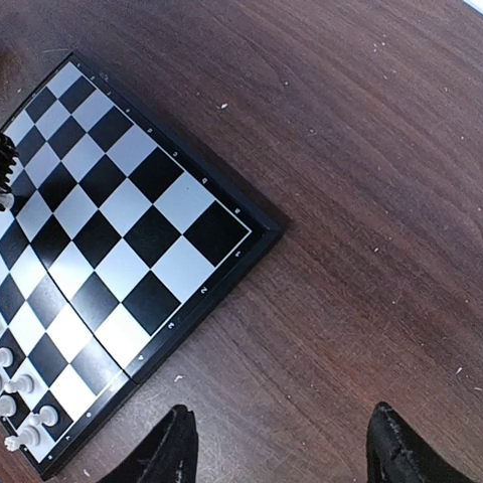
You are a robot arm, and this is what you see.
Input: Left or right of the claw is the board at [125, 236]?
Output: left
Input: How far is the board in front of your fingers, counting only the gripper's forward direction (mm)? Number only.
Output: 139
